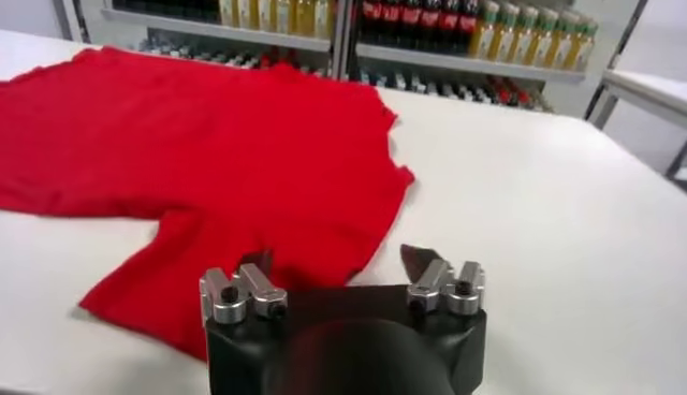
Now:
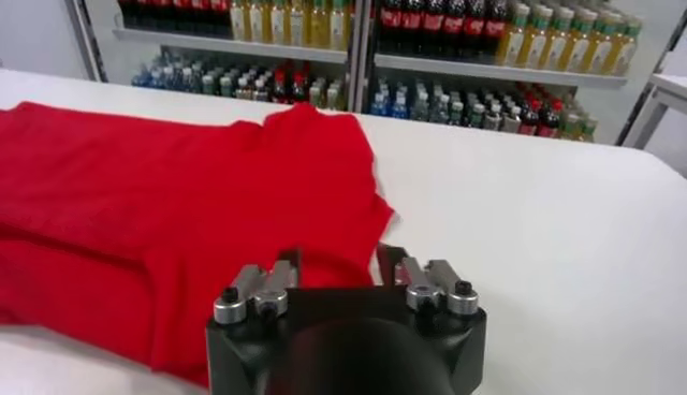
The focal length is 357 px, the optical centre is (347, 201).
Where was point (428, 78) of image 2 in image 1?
[407, 70]
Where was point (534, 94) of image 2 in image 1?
[503, 88]
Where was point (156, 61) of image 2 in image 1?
[143, 44]
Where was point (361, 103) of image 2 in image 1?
hidden
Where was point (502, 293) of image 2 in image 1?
[447, 201]
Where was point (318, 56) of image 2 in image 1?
[303, 44]
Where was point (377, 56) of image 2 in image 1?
[359, 46]
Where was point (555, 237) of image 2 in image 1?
[495, 170]
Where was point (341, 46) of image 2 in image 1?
[325, 35]
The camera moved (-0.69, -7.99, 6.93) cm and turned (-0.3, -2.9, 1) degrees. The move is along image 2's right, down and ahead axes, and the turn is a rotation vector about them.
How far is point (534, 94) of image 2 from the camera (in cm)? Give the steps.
In image 1: (503, 88)
Lens distortion: small
With the camera's turn undone = (503, 88) rotated by (0.3, 2.9, -1) degrees = (523, 80)
Disparity in y = 80 - 94 = -14 px
Pixels from centre = 80 - 201 = -121 px
Depth = (focal length * move down - pixels from centre * move ahead) / disparity = (357 * (-7.99) - (-121) * 6.93) / (-14) = (-2852.43 - (-838.53)) / (-14) = -2013.9 / (-14) = 143.8 cm
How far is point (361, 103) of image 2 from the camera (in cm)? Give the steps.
In image 1: hidden, so can't triangulate
Estimated depth ≈ 128.8 cm
